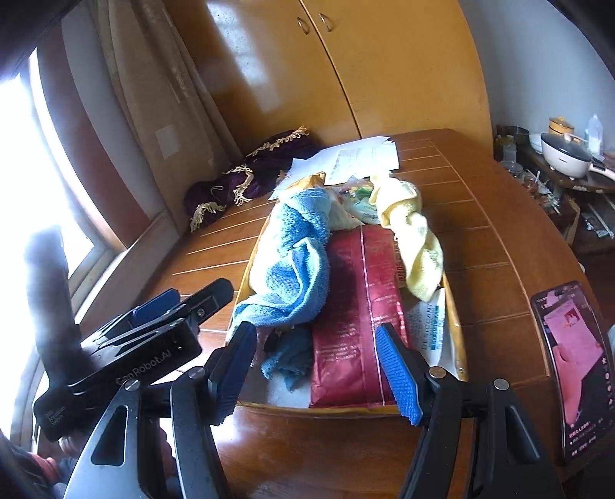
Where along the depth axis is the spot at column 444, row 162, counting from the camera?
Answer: Approximately 369 mm.
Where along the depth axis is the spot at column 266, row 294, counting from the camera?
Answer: Approximately 194 mm.
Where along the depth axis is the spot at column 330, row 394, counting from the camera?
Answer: Approximately 147 mm.
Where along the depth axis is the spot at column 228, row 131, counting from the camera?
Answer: Approximately 665 mm.
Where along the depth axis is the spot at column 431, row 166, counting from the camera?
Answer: Approximately 377 mm.
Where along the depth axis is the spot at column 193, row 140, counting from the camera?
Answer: Approximately 538 mm.
